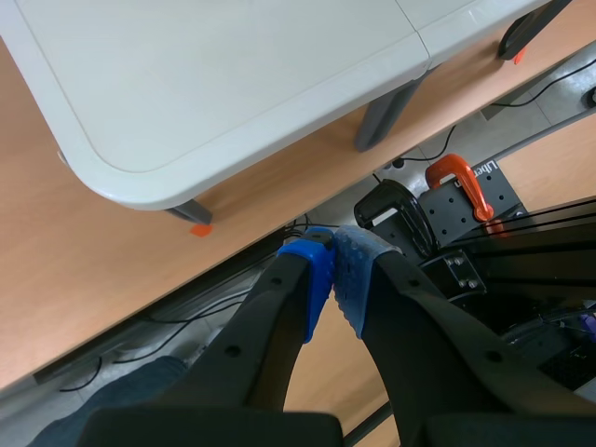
### Please give distance of the spot at column 436, row 210 from the spot at column 448, row 176.
A: 6.5 cm
B: 4.2 cm
A

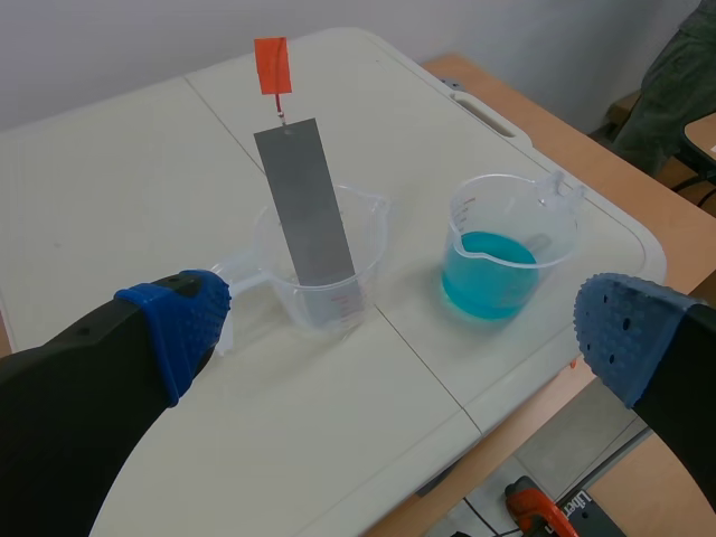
### Please give distance of the spot at column 590, row 436 from the spot at column 123, row 194.
A: 65.7 cm
B: 33.2 cm
C: 130.2 cm
C

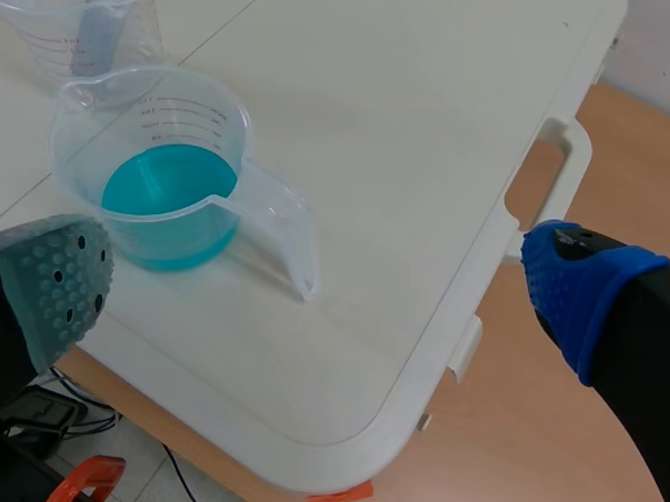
### Please give distance of the spot at column 34, row 164 from the spot at column 467, row 337.
A: 29.7 cm
B: 55.1 cm
A

